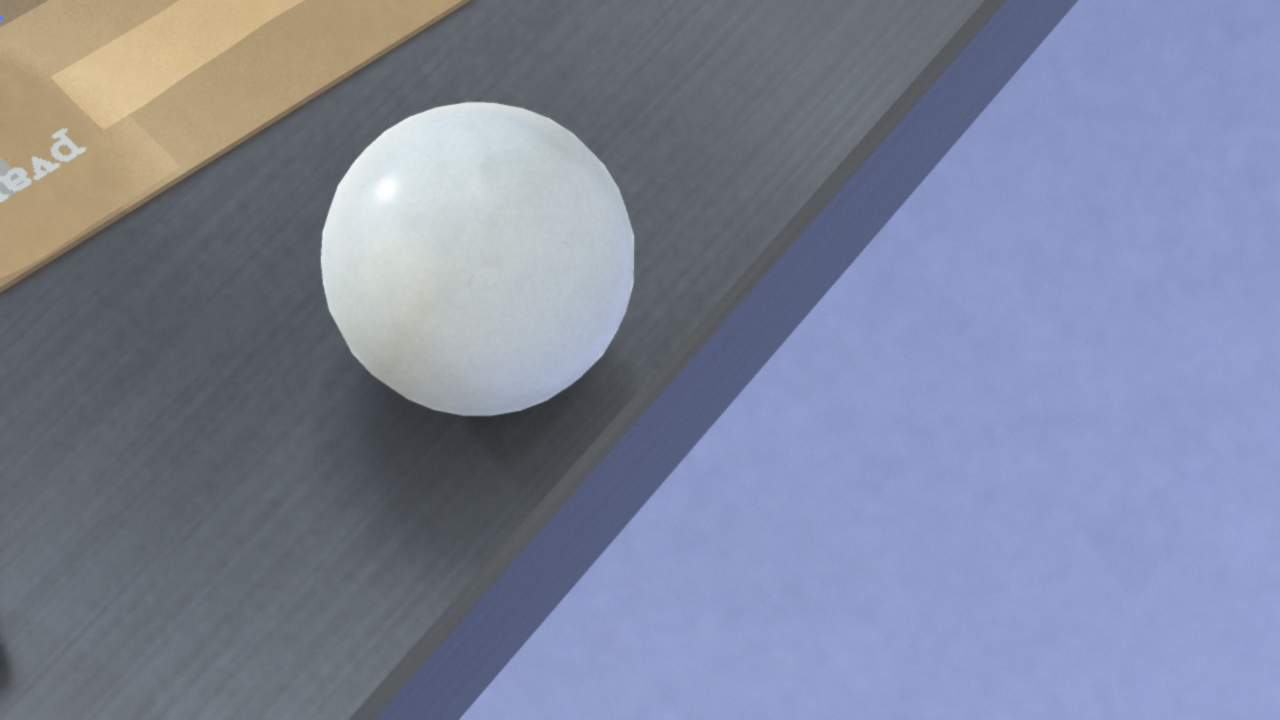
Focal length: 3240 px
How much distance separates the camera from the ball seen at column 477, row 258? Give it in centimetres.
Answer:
42.2
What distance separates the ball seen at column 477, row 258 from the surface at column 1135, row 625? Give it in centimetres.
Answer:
92.5
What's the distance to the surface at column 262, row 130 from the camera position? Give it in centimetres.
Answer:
48.4
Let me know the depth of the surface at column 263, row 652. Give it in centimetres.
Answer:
43.1
